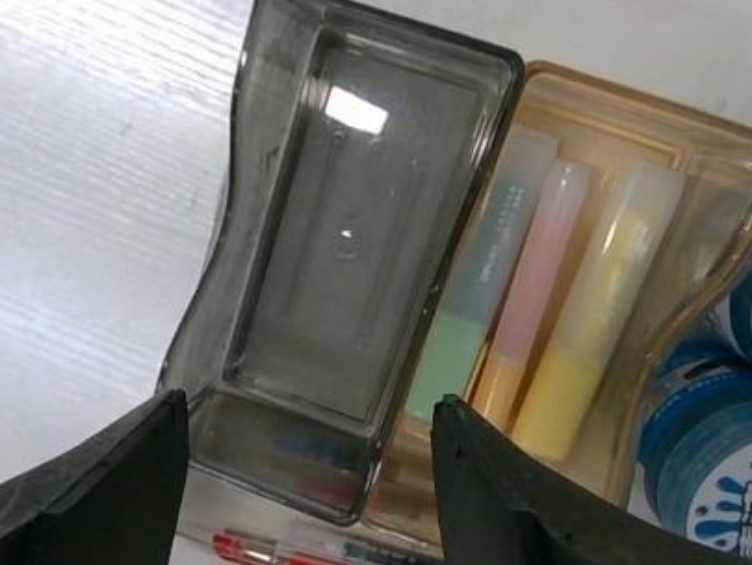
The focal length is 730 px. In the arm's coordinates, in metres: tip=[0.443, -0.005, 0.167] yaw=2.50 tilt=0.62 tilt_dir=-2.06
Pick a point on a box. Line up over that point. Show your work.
Box: at (359, 151)
Where the gripper would land: (364, 270)
Error right in the picture: about -0.003 m
Error up in the picture: about 0.045 m
Picture right, in the arm's axes = (cos(yaw), sin(yaw)) = (cos(2.50), sin(2.50)) = (-0.801, 0.598)
Picture up, in the arm's axes = (-sin(yaw), cos(yaw)) = (-0.598, -0.801)
Move = error right * picture right + error up * picture up = -0.003 * (-0.801, 0.598) + 0.045 * (-0.598, -0.801) = (-0.025, -0.038) m
New position = tip + move = (0.443, -0.005) + (-0.025, -0.038) = (0.418, -0.043) m
Length of the move = sqrt((-0.025)^2 + (-0.038)^2) = 0.045 m
Already lined up (within 0.02 m)? 0.045 >= 0.02, so no
